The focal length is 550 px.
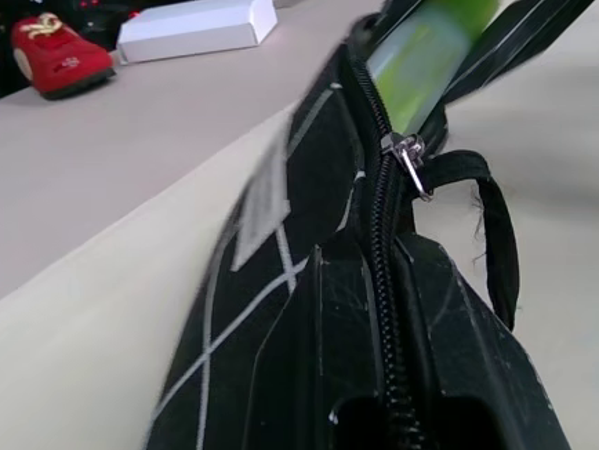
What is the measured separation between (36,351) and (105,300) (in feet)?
0.124

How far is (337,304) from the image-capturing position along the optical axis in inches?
2.77

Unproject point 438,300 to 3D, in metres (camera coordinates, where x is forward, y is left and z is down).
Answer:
(0.070, -0.018, 0.010)

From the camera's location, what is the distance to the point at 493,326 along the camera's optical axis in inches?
2.74

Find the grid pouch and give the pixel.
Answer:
(287,305)

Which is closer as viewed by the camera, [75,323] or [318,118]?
[318,118]

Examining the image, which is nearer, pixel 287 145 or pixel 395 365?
pixel 395 365

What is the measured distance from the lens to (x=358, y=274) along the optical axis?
75mm

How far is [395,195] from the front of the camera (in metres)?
0.099

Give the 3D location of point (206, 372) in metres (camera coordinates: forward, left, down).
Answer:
(0.127, 0.021, 0.034)

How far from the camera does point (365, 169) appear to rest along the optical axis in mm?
111

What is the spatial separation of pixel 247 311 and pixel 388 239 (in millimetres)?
51

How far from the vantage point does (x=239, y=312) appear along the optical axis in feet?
0.419

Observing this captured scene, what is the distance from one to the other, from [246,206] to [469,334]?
0.322 feet

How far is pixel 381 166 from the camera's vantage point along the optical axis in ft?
0.353

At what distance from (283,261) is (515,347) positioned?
6.2 centimetres

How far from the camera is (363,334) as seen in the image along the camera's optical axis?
66 millimetres

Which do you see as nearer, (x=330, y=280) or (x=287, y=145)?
(x=330, y=280)
